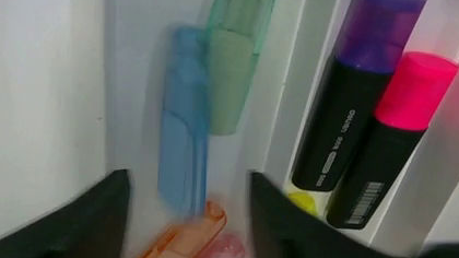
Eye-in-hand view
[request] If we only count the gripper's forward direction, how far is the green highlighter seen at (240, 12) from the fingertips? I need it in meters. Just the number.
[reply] 0.065
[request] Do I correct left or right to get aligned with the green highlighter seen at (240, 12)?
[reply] right
